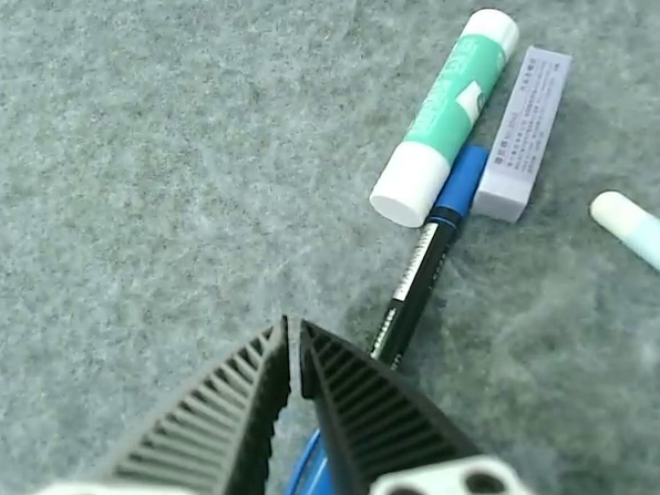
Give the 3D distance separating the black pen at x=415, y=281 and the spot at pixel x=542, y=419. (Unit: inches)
2.2 inches
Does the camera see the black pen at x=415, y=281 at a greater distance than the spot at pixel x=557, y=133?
nope
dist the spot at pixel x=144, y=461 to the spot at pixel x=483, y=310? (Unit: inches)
4.6 inches
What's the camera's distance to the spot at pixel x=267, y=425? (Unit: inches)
4.1 inches
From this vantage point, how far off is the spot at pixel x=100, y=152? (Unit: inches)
8.3 inches
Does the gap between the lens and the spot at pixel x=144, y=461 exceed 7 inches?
nope
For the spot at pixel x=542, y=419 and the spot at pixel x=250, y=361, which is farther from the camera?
the spot at pixel x=542, y=419
